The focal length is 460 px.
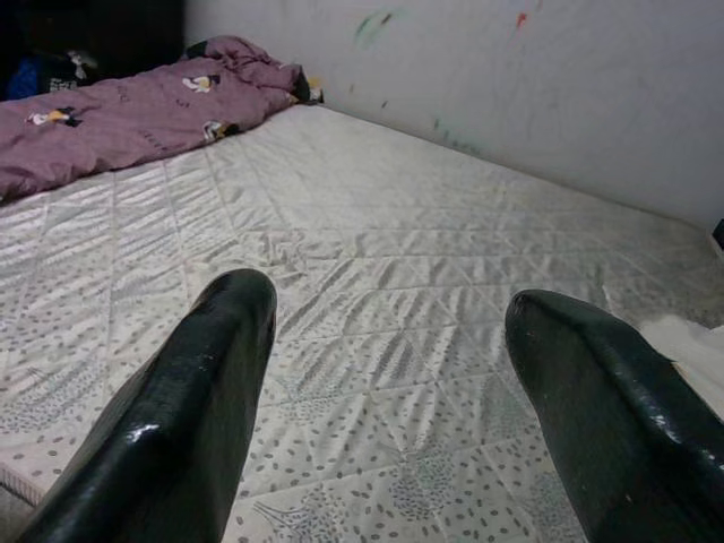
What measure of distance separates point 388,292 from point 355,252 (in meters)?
0.118

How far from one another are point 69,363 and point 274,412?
23.8 centimetres

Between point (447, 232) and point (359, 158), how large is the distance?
38.8 centimetres

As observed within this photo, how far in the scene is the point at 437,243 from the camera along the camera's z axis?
922 millimetres

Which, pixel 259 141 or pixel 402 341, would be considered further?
pixel 259 141

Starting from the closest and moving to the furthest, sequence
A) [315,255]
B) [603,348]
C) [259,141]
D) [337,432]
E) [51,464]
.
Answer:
[603,348]
[51,464]
[337,432]
[315,255]
[259,141]

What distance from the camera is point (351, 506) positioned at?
1.464 feet

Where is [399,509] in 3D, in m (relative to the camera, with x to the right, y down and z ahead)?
(0.034, 0.236, 0.453)

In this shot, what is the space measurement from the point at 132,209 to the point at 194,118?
0.450 m

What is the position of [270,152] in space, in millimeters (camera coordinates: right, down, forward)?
(-235, -295, 1147)

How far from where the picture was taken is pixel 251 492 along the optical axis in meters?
0.437

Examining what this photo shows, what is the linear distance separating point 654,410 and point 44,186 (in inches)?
38.16

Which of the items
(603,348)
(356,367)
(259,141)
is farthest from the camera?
(259,141)

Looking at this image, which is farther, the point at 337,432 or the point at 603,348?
the point at 337,432

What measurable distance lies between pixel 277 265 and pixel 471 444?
40.3 centimetres

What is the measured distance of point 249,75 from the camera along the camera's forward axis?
1492mm

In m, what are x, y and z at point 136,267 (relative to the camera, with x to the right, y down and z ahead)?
(-0.340, -0.004, 0.682)

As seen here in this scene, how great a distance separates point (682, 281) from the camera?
3.321 ft

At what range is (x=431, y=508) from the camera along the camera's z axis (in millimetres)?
461

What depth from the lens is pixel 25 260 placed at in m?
0.650

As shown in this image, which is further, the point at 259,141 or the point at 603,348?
the point at 259,141

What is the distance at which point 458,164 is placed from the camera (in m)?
1.347

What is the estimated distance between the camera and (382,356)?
0.627 m
